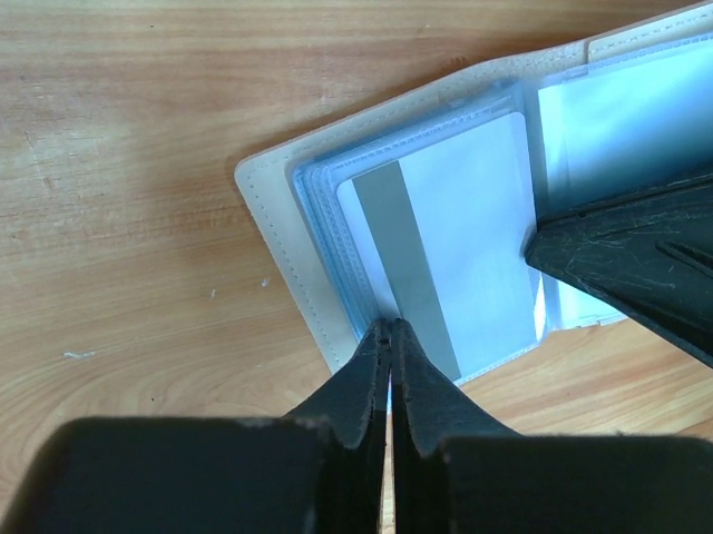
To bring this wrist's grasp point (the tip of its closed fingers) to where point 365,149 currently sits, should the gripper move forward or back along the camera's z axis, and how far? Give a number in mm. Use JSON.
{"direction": "back", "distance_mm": 23}

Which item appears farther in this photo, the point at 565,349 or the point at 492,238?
the point at 565,349

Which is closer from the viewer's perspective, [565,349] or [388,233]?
[388,233]

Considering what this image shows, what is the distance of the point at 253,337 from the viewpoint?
14.9 centimetres

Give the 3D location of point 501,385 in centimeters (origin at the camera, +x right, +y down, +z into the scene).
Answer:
(6.0, 4.9, 19.3)

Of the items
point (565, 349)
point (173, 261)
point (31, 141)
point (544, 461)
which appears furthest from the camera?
point (565, 349)

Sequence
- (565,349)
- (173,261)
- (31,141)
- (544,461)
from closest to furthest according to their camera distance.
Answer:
(544,461) → (31,141) → (173,261) → (565,349)

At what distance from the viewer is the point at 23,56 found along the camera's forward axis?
0.107 m

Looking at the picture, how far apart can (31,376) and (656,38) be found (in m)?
0.206

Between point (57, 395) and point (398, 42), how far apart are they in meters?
0.134

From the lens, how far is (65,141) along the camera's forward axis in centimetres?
11.5

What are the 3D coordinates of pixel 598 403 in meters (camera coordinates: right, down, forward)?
(0.116, 0.065, 0.219)

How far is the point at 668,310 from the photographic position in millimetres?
136

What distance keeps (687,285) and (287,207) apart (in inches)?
4.55

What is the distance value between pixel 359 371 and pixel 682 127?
126 mm

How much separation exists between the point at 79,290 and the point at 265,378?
0.191 ft

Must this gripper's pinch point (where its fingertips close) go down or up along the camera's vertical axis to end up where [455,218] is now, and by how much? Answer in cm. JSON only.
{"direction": "up", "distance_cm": 3.3}

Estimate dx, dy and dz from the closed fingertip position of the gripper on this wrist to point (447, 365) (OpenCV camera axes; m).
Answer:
(0.020, 0.014, 0.010)

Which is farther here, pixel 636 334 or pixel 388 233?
pixel 636 334

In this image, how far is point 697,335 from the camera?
0.437 ft

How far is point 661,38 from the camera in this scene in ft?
0.470

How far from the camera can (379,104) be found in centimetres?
13.4

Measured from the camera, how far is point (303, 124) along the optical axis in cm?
13.0

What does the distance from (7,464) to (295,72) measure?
0.440 ft

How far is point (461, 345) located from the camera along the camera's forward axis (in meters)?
0.157

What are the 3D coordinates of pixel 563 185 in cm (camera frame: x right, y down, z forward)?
(6.4, -2.5, 14.3)

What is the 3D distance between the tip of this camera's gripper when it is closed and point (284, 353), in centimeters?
3.4
